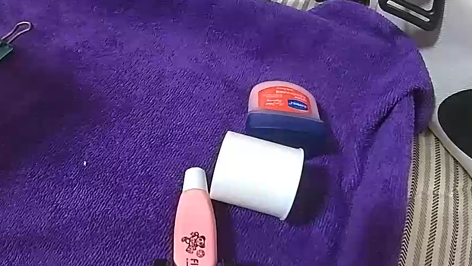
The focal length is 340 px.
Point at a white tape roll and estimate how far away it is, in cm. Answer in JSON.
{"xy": [258, 173], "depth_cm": 11.9}
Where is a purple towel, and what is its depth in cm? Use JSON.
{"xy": [28, 210], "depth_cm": 13.8}
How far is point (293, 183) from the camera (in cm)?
11.5
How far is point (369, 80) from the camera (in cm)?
14.6
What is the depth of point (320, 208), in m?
0.138
